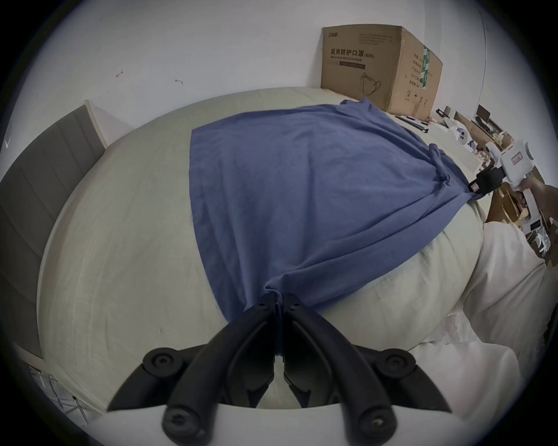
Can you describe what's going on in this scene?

A black gripper at the bottom of the view is holding the edge of a blue cloth spread over a pale, bare mattress. Another robotic gripper, white and black, is at the cloth's far right corner. A cardboard box and assorted clutter sit in the background against a white wall.

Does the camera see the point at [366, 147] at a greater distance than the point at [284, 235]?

yes

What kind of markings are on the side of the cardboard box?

It has printed Chinese characters and a line drawing of a face mask.

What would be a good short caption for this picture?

Robot grippers handling a blue cloth

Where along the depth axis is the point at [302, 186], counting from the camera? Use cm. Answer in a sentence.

I'd estimate 19 cm.

